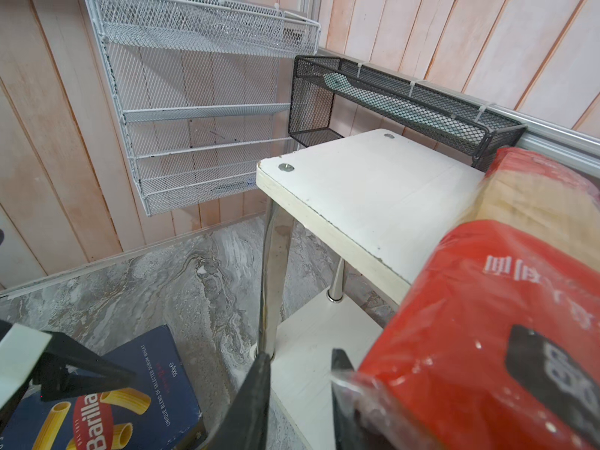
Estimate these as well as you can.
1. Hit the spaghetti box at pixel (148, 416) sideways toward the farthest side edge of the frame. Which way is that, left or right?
right
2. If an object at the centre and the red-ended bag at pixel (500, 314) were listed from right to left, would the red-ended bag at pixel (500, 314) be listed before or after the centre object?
before
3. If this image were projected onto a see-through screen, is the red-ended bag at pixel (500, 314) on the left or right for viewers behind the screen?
left
